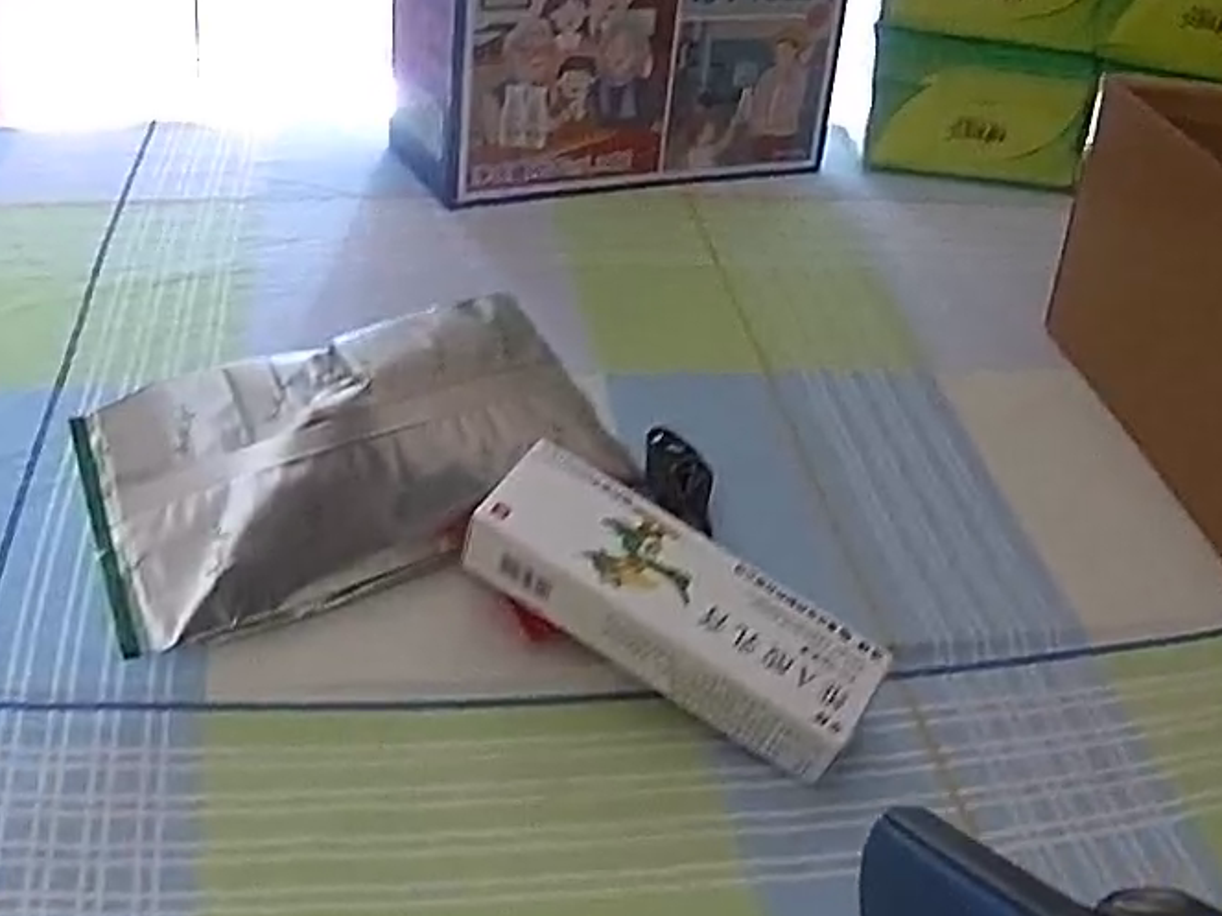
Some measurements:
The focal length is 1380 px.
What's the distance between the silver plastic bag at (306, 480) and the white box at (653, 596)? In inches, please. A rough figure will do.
Somewhere around 4 inches.
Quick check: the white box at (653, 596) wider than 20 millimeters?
Yes
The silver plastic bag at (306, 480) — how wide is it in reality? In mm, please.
About 78 millimeters across.
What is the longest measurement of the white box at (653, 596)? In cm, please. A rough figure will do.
Approximately 12 centimeters.
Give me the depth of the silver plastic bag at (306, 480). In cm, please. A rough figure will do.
Maybe 42 centimeters.
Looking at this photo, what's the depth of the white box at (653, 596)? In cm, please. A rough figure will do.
Looks like 39 centimeters.
